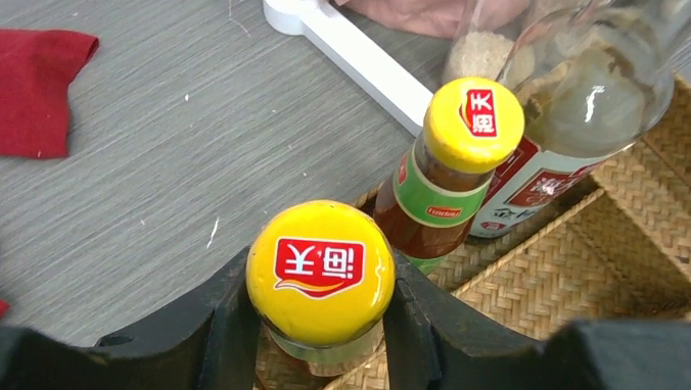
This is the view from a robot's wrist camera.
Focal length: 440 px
How far are the bench at x=160, y=111 and the spot at pixel x=45, y=324 from each other?
(A) 0.184 m (B) 0.059 m (C) 0.104 m
(A) 0.184 m

How far are the spot at pixel x=160, y=176 and the yellow-capped sauce bottle at x=320, y=267 from each other?
(A) 0.142 m (B) 0.037 m (C) 0.072 m (D) 0.279 m
(D) 0.279 m

How far are the spot at pixel x=275, y=3 and the spot at pixel x=264, y=43 from each other?
(A) 0.070 m (B) 0.035 m
(B) 0.035 m

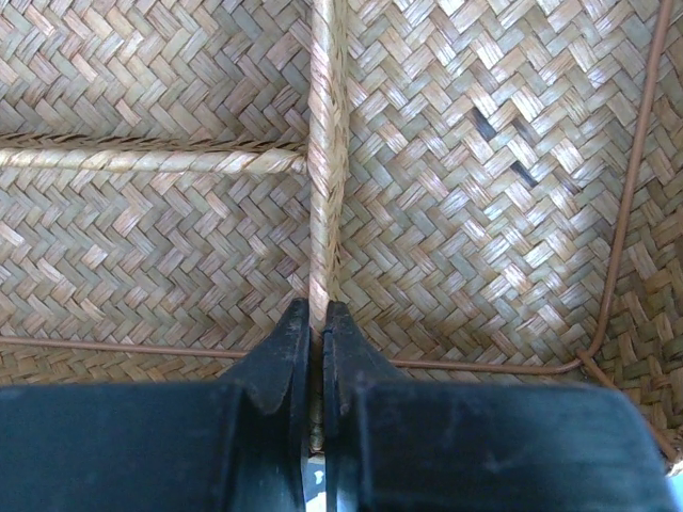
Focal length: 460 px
How far are the wicker strip at x=327, y=160 and the spot at pixel x=448, y=275 from each other?
(A) 0.129 m (B) 0.037 m (C) 0.056 m (D) 0.085 m
(D) 0.085 m

How far are the spot at pixel x=345, y=62 and the spot at pixel x=650, y=361 from each other?
(A) 0.034 m (B) 0.137 m (C) 0.068 m (D) 0.017 m
(B) 0.137 m

How far are the spot at pixel x=469, y=100 and the spot at pixel x=412, y=242 from each other?
(A) 0.054 m (B) 0.163 m (C) 0.031 m (D) 0.093 m
(A) 0.054 m

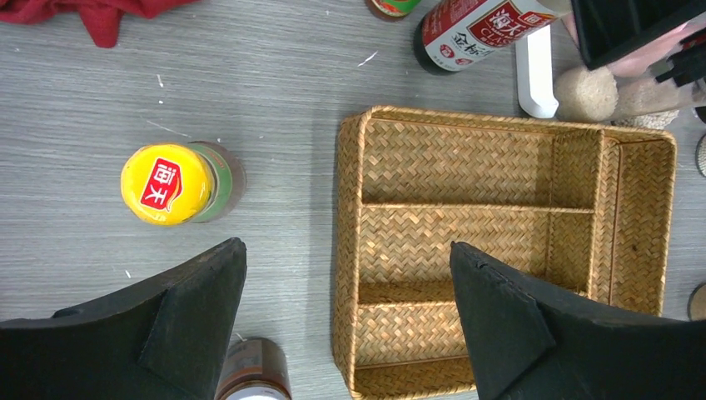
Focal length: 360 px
How far are the spot at pixel x=371, y=32 and the yellow-capped sauce at x=166, y=183 from each other?
(A) 0.276 m (B) 0.169 m
(A) 0.276 m

How far are the spot at pixel x=499, y=151 and the spot at pixel x=185, y=60 from each other?
(A) 0.322 m (B) 0.559 m (C) 1.691 m (D) 0.972 m
(A) 0.322 m

How far are the spot at pixel x=140, y=122 and the spot at pixel x=98, y=83 from each other?
(A) 0.061 m (B) 0.042 m
(B) 0.042 m

